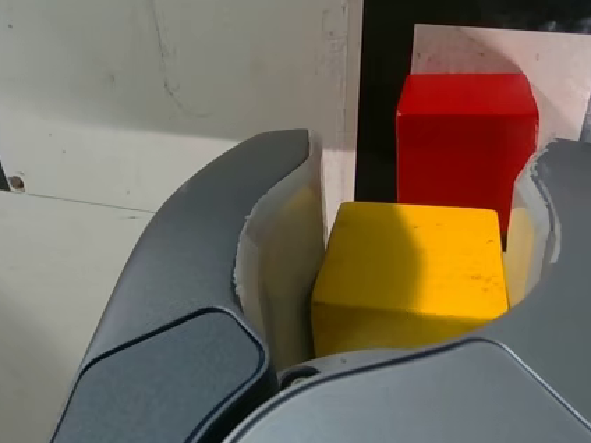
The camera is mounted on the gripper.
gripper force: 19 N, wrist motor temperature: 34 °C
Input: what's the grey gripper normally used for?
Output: it's used for grabbing and holding things.
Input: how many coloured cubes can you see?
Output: there are two coloured cubes.
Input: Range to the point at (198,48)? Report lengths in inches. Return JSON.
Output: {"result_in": 8.0}
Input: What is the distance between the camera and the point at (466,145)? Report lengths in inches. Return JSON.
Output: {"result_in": 6.2}
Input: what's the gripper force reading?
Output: 19 N
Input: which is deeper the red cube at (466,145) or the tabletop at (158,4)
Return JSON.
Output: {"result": "tabletop"}
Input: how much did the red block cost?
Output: can't tell from the photo
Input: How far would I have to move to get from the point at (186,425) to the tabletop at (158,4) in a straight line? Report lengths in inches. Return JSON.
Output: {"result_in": 6.9}
